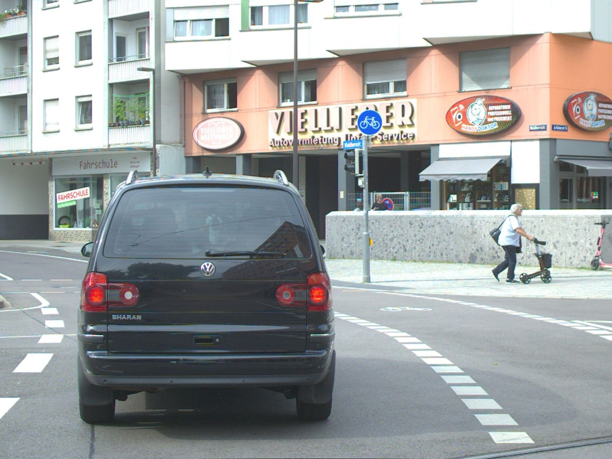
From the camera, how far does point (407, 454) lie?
8255 millimetres

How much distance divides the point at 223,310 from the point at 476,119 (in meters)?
36.6

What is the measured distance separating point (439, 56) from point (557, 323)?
28839 mm

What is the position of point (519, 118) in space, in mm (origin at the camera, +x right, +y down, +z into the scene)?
(6958, -3593, 42766)

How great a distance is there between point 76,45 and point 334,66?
15061mm

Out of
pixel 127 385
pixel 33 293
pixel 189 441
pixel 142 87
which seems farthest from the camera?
pixel 142 87

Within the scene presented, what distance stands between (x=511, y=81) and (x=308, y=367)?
36.3 m

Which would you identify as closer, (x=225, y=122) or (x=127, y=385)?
(x=127, y=385)

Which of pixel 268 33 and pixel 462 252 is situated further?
pixel 268 33

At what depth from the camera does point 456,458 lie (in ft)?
26.5

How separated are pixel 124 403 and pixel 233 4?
44.5 metres

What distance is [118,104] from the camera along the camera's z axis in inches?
2220

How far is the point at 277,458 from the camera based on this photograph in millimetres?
7972

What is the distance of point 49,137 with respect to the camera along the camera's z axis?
60.2 metres

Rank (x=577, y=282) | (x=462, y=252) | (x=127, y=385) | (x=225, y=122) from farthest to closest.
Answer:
1. (x=225, y=122)
2. (x=462, y=252)
3. (x=577, y=282)
4. (x=127, y=385)

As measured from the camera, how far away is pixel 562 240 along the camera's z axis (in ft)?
110

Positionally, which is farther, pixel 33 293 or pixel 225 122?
pixel 225 122

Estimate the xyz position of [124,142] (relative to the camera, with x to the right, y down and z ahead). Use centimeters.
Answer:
(-776, -370, 5602)

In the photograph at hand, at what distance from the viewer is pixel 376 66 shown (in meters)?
47.5

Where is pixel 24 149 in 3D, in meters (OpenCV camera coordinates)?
(-12.78, -3.61, 59.47)

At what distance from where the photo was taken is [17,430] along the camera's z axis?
28.8 feet

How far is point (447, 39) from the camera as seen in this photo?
43.8 metres

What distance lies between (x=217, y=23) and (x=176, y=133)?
494cm
